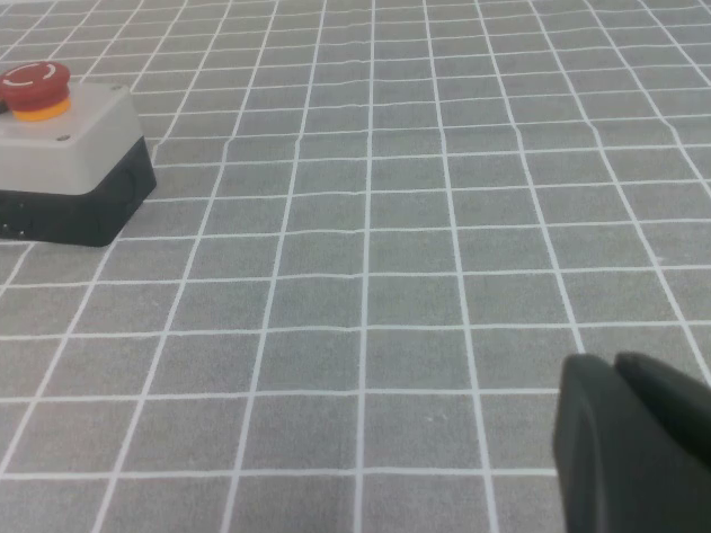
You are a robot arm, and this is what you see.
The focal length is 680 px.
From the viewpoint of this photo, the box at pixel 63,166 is 357 mm away.
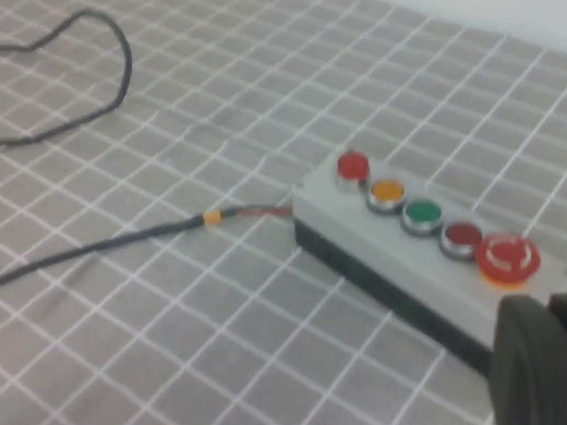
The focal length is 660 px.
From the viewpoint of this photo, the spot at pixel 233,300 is 511 mm away.
